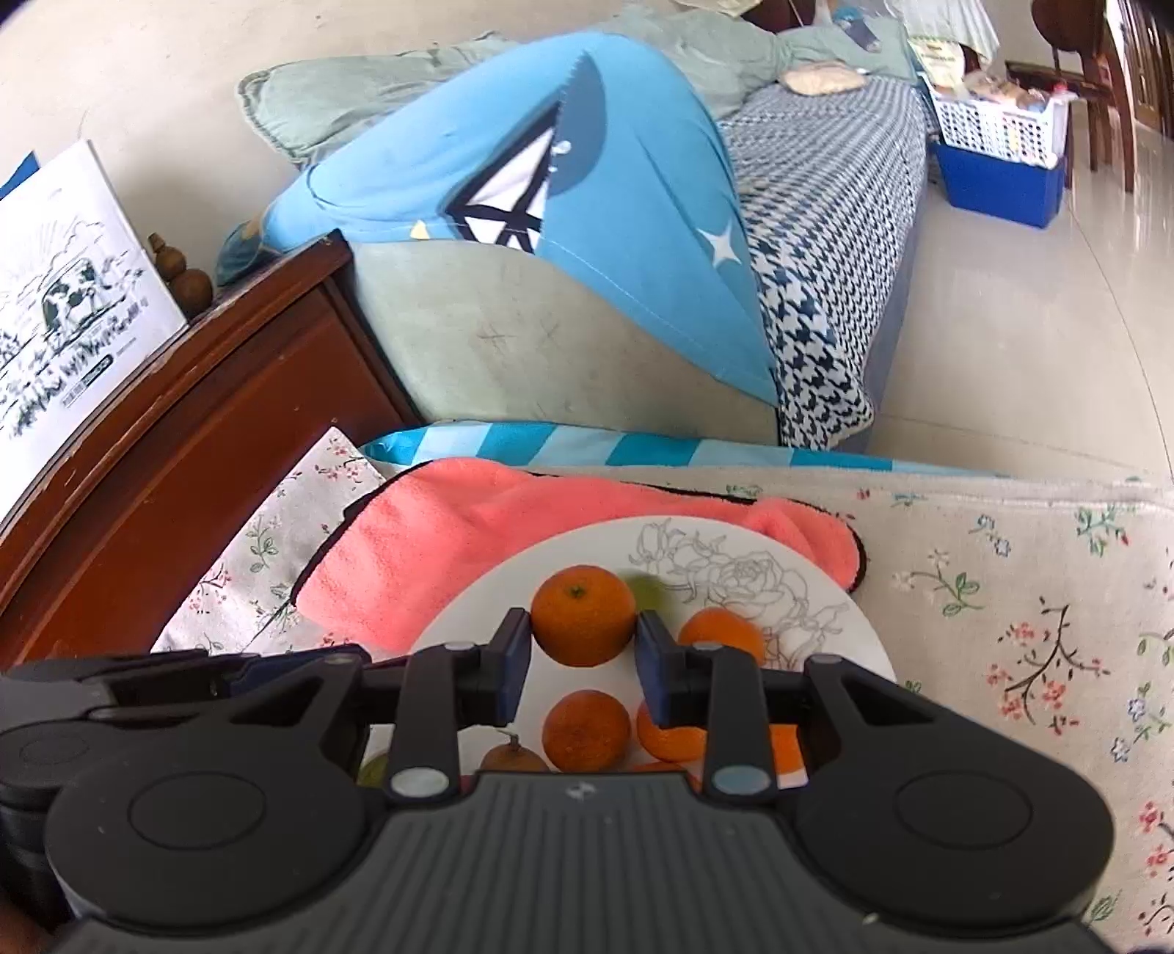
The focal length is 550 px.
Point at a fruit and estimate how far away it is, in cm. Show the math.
Pixel: (585, 610)
Edges: (583, 565), (583, 666)
Span in pixels = 666 − 565 = 101 px
Physical span ≈ 2.7 cm
Depth = focal length × physical span / span in pixels = 550 × 2.7 / 101 = 14.7 cm
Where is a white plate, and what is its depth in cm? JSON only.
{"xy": [711, 561], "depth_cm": 21.8}
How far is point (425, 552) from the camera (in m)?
0.276
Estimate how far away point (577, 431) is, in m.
0.376
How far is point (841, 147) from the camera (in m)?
0.587
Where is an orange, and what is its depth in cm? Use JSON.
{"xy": [715, 624], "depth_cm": 17.7}
